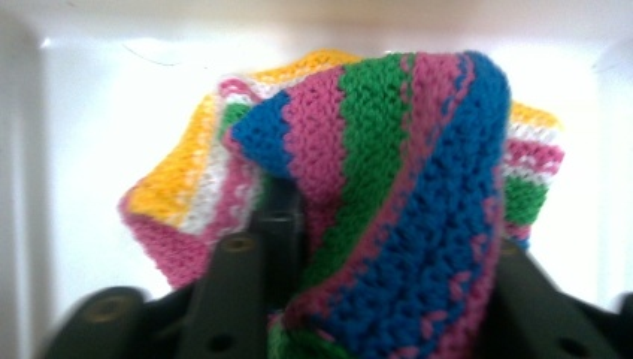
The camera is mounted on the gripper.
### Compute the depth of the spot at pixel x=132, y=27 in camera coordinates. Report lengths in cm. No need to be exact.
10 centimetres

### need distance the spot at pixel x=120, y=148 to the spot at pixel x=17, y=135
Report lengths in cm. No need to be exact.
3 centimetres

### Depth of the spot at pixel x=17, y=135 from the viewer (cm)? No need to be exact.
10 centimetres

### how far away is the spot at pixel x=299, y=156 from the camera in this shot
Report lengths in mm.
83 millimetres

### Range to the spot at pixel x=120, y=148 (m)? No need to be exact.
0.11 metres

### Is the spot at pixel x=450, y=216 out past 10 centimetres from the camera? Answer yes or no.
no

